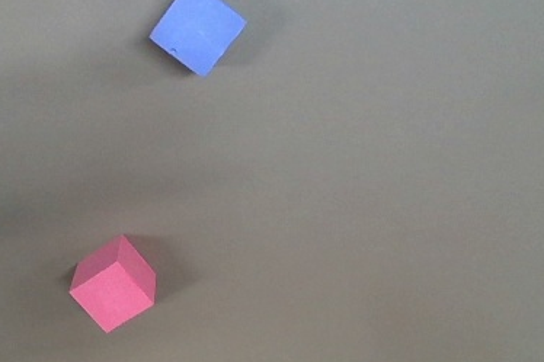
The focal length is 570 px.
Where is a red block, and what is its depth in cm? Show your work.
Pixel: (112, 284)
Edge pixels: (84, 308), (145, 260)
Span in pixels = sqrt((145 - 84)^2 + (308 - 260)^2) = 78 px
Real span ≈ 7.7 cm
Depth = focal length * real span / span in pixels = 570 * 7.7 / 78 = 56.3 cm
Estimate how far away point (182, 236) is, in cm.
59.5
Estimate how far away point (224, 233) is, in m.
0.595
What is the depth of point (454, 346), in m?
0.654
